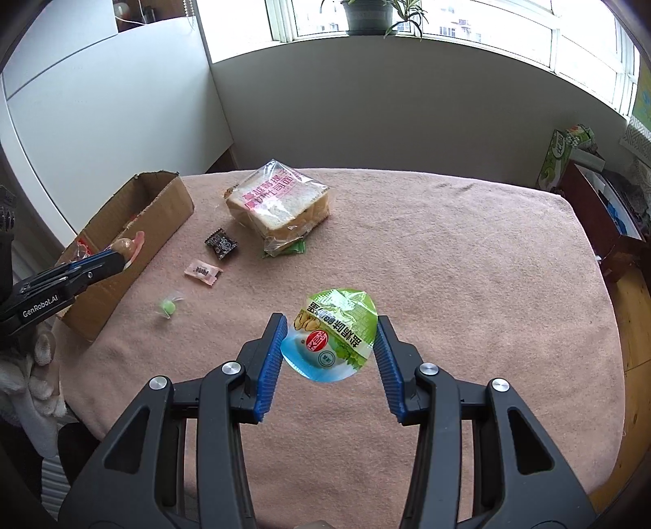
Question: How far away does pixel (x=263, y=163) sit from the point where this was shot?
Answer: 85.2 centimetres

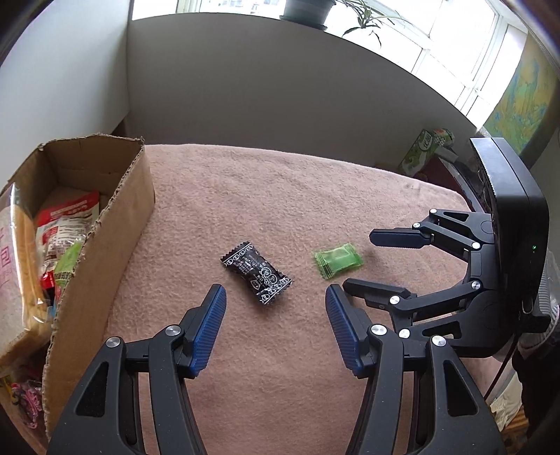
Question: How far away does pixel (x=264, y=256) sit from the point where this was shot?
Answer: 17.0 centimetres

